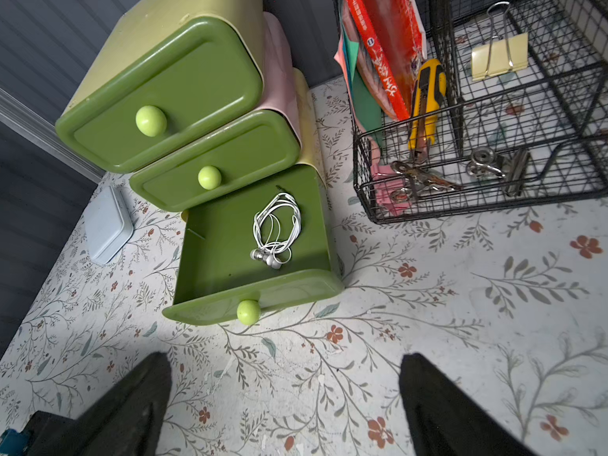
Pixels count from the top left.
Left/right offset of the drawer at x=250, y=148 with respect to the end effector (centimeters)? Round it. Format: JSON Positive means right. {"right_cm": -4}
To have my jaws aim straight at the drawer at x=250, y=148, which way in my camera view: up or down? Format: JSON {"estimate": "up"}
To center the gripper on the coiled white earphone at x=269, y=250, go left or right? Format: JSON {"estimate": "left"}
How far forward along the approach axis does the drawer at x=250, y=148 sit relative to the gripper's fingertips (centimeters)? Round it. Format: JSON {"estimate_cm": 20}
